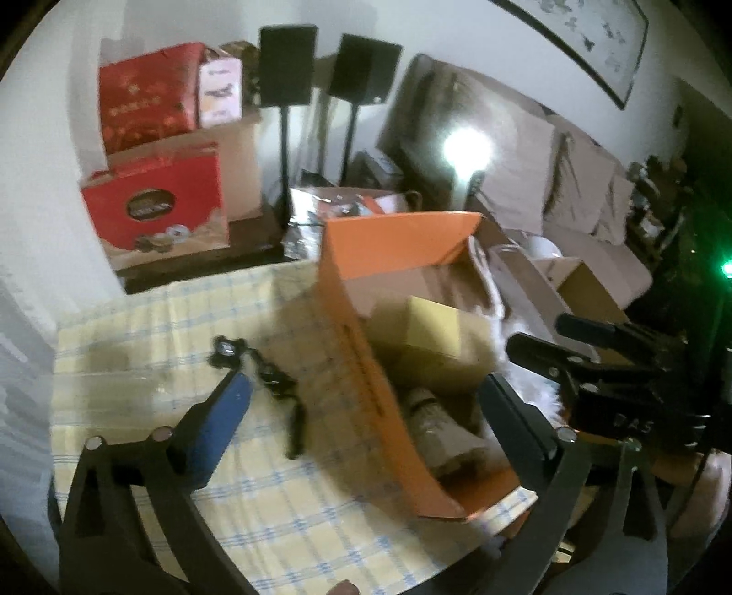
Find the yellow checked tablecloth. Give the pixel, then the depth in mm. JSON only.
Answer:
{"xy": [137, 321], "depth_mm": 261}

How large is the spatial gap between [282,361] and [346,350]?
0.07 m

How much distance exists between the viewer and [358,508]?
19.7 cm

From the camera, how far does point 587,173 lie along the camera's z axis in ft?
3.31

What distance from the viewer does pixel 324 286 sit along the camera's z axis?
314 mm

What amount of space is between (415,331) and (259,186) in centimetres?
57.8

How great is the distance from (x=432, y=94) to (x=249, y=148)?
2.169 ft

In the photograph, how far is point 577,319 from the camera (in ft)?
0.58

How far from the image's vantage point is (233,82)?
0.44 m

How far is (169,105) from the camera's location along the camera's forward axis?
36.4 centimetres

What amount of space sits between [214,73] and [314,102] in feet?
1.61

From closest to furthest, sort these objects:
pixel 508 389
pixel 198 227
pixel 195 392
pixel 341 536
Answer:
pixel 508 389
pixel 341 536
pixel 195 392
pixel 198 227

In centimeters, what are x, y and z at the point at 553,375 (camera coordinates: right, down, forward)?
(9.8, 4.1, 11.9)

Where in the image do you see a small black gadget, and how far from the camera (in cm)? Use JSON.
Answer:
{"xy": [270, 375], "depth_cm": 25.8}

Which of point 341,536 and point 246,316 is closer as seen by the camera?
point 341,536

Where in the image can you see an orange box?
(362, 366)

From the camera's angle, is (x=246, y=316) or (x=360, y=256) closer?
(x=246, y=316)

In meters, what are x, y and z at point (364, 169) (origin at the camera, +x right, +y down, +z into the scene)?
(0.005, -0.481, 1.002)

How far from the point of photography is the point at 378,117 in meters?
0.93

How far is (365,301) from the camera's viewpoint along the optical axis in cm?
34.8
